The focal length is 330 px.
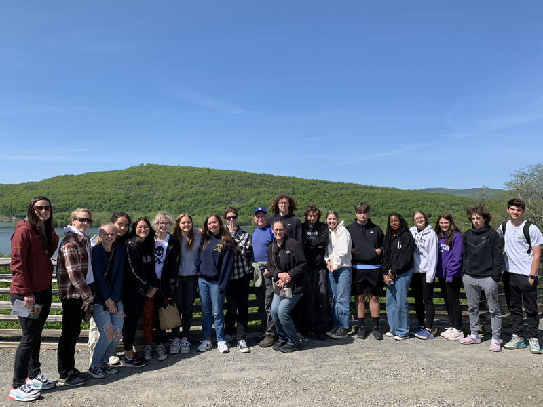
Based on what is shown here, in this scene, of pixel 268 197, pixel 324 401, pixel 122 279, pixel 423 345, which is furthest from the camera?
pixel 268 197

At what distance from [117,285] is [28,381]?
1.37 meters

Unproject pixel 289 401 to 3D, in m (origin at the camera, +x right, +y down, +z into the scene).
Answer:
(0.20, 2.19, 3.65)

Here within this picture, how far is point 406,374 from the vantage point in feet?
14.0

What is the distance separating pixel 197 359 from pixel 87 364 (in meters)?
1.58

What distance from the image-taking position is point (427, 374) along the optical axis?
4.28 meters

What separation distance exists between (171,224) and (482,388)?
4634 mm

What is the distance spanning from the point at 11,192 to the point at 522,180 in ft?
231

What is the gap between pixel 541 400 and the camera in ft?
12.0

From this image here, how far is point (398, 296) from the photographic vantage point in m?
5.64

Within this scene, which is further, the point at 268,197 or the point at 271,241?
the point at 268,197

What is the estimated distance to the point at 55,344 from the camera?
5.24 m

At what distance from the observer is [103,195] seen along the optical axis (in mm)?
65688

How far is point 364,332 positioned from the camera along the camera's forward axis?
5.75 metres

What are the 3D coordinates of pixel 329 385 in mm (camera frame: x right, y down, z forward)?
(707, 2221, 4023)

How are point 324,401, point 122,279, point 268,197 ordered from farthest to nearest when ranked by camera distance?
point 268,197, point 122,279, point 324,401

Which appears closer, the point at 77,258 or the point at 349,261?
the point at 77,258

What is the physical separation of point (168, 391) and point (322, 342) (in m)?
2.65

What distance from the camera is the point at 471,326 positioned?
5.51 metres

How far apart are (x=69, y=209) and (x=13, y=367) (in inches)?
1848

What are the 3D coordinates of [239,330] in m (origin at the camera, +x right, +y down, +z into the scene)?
(-0.52, 2.04, 5.33)

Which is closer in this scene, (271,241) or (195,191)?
(271,241)

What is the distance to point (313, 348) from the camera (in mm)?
5305
